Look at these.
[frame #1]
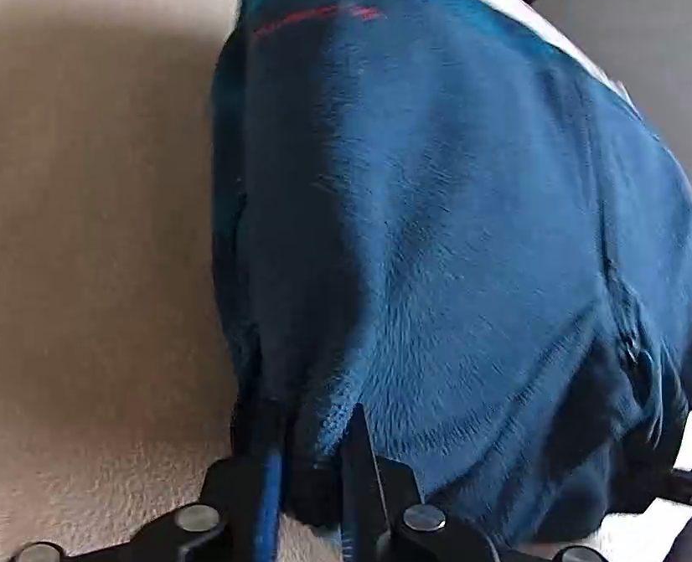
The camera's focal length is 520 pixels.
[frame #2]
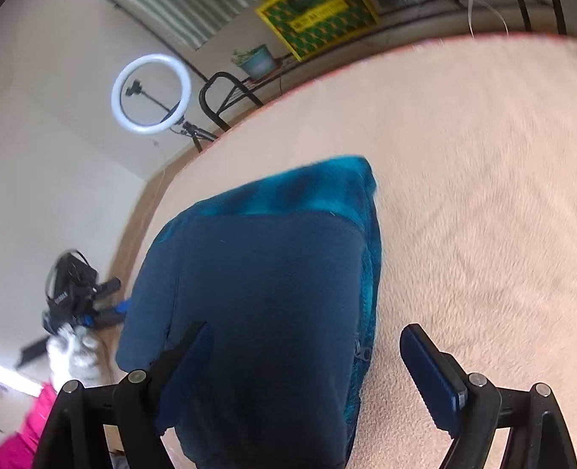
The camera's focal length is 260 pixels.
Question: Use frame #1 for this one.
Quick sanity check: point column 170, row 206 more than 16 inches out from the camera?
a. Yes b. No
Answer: b

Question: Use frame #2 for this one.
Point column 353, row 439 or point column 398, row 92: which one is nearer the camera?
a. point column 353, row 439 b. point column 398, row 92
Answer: a

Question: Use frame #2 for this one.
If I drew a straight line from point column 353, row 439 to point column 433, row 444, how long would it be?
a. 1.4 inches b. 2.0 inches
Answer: b

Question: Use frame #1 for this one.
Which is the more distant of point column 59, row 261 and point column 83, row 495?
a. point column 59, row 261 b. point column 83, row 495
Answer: a

